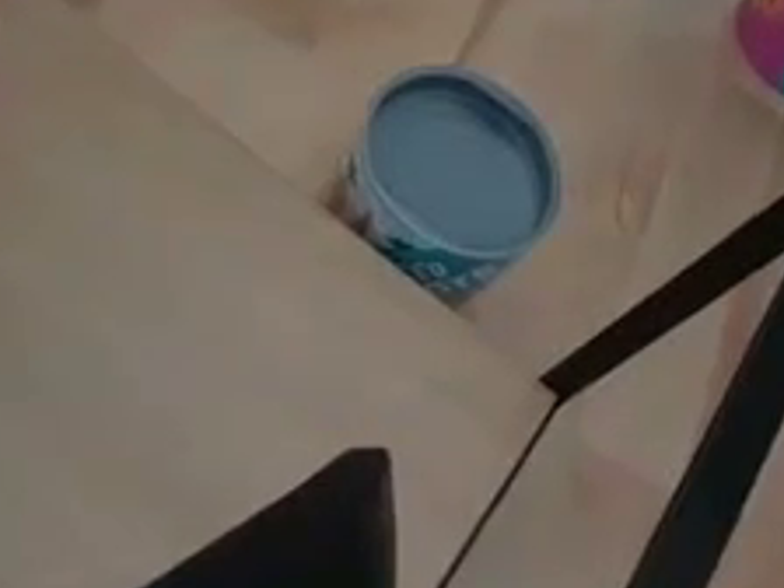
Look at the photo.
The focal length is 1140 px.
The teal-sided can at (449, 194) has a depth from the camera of 33.6 cm.
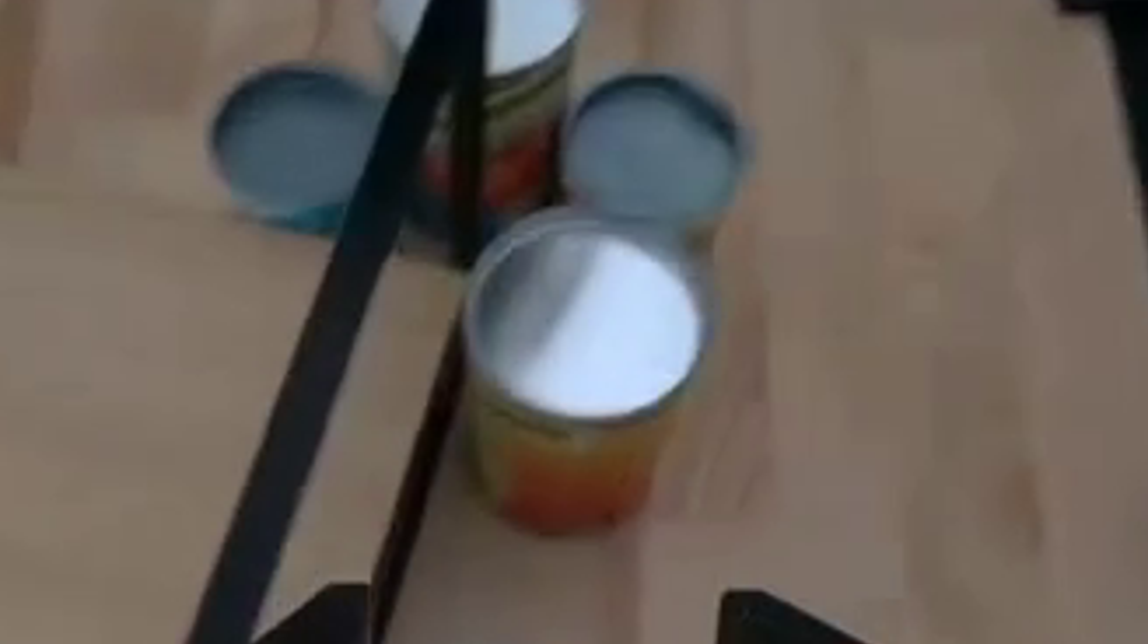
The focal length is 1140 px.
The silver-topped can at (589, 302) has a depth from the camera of 32.0 cm.
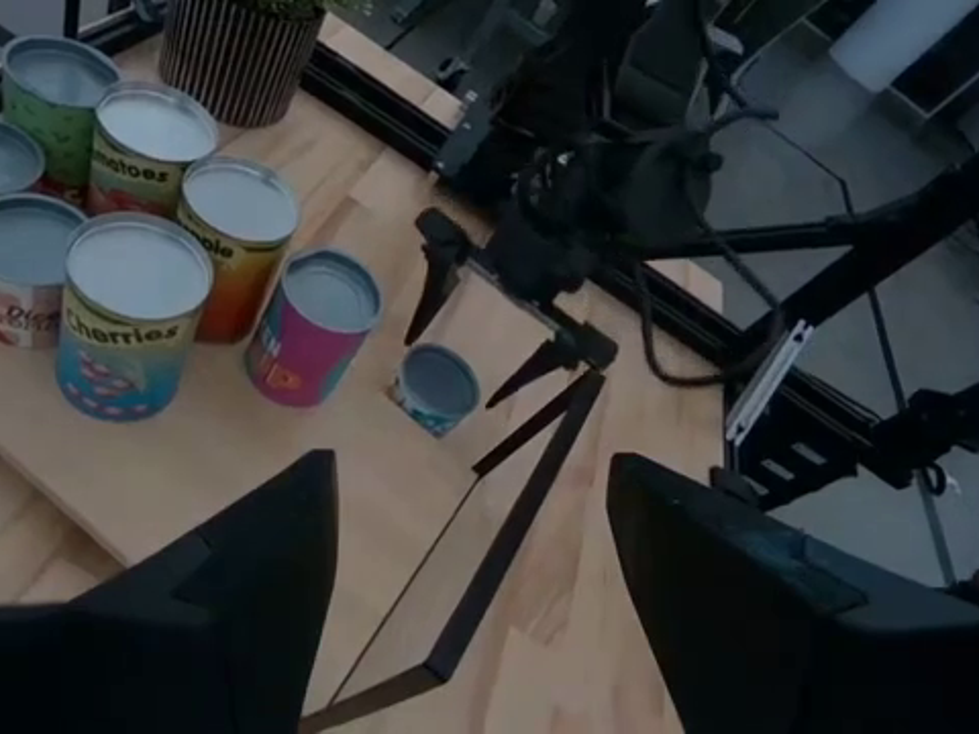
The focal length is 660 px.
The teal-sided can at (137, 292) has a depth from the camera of 30.9 cm.
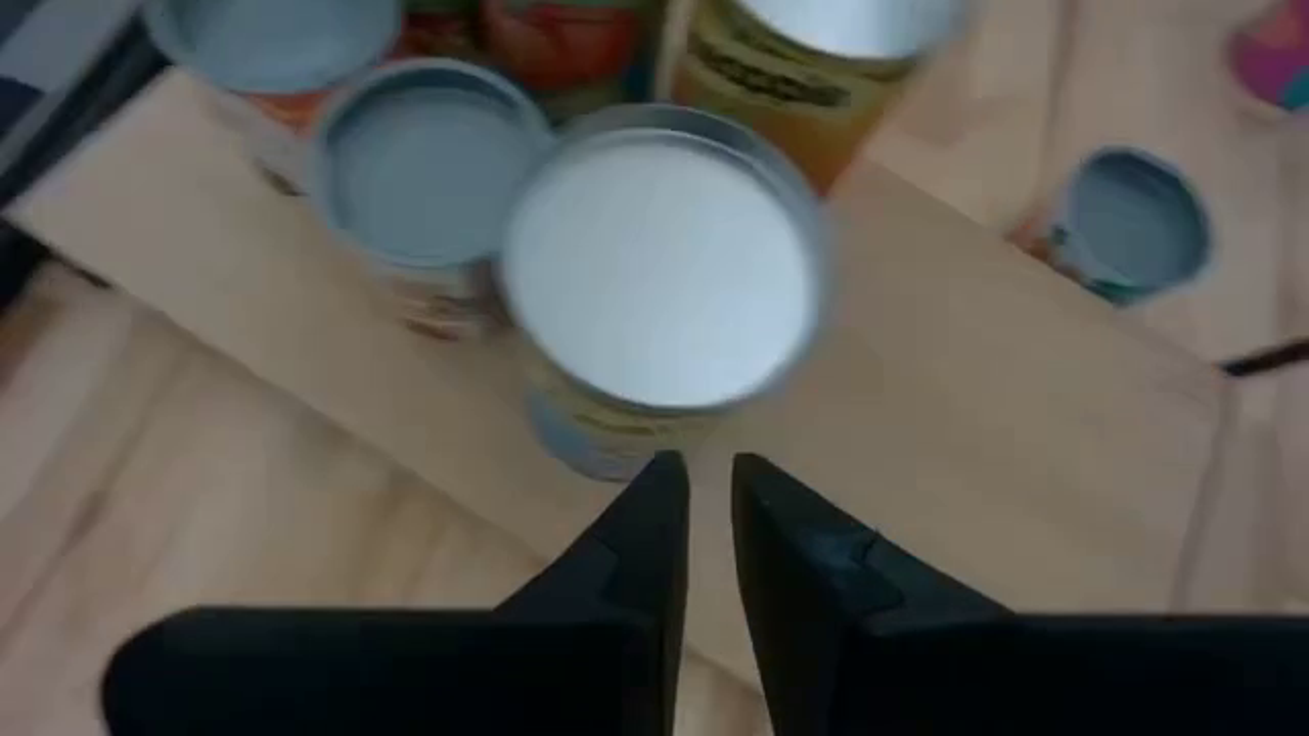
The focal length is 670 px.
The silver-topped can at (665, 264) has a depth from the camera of 13.0 cm.
